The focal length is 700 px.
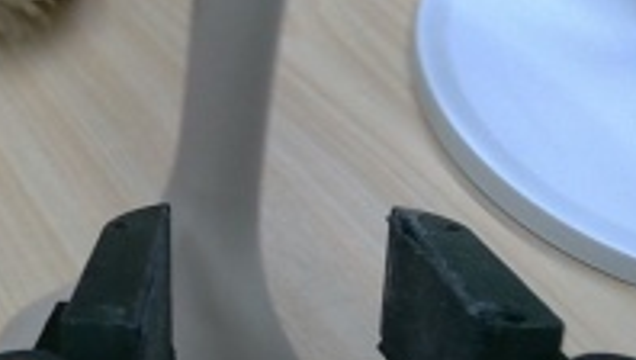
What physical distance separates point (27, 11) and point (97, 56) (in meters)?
0.045

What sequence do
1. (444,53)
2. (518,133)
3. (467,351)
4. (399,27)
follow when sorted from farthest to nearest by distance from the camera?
(399,27) > (444,53) > (518,133) > (467,351)

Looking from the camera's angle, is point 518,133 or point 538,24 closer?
point 518,133

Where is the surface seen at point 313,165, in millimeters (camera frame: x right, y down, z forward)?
(-3, -5, 263)

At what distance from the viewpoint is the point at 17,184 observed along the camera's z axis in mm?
243

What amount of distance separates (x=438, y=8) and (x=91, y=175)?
16.1cm

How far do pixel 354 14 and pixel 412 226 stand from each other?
0.230 meters

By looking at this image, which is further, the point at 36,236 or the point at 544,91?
the point at 544,91

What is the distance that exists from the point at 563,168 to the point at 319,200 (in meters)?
0.086

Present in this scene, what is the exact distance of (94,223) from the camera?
23.7 cm

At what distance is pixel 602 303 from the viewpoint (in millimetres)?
240

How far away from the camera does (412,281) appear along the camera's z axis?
9.6 cm

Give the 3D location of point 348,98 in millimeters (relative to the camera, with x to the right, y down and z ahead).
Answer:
(11, -32, 285)

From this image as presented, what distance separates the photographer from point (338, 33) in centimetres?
30.8

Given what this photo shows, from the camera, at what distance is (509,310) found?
7.8 centimetres

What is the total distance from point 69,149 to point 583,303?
0.188 metres

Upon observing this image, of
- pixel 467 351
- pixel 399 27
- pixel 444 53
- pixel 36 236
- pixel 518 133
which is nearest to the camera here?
pixel 467 351

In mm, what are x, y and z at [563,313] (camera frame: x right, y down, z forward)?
(78, 44, 236)

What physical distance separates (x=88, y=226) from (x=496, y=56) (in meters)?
0.173

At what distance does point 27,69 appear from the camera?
279 mm

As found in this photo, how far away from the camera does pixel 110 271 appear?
0.263 feet

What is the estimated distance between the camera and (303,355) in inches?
8.53

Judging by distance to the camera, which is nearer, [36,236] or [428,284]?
[428,284]
